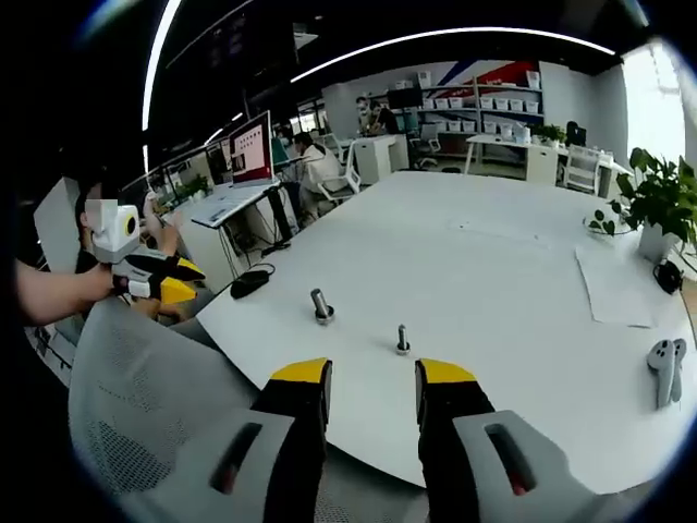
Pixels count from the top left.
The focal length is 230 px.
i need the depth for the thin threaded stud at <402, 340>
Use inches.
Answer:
12.2 in
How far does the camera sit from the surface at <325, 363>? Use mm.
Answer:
101 mm
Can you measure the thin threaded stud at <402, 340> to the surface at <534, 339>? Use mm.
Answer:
219 mm
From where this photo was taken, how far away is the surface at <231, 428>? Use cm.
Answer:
4.7 cm
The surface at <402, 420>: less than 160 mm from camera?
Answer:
no
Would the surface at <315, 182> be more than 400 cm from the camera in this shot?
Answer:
no
